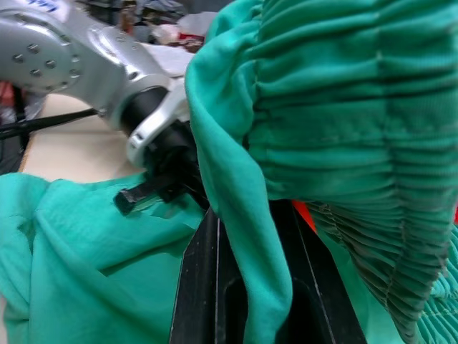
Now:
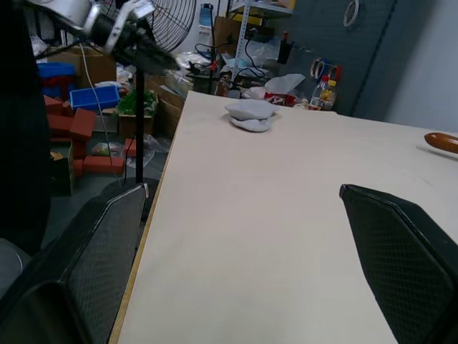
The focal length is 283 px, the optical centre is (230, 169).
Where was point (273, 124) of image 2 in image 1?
hidden
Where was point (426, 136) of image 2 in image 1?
hidden
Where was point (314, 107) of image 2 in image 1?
hidden
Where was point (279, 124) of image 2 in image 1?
hidden
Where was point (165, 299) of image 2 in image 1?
out of view
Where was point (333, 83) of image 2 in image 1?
hidden
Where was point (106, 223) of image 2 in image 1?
on the gripper
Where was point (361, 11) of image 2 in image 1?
out of view
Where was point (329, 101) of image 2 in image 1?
hidden
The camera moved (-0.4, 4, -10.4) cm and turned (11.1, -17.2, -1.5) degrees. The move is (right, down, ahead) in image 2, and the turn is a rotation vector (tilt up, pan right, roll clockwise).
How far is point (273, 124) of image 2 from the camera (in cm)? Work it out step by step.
Same point in image 1: hidden, so can't triangulate
Estimated depth: about 57.0 cm
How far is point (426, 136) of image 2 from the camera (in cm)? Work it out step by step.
Same point in image 1: hidden, so can't triangulate
Estimated depth: about 57.4 cm
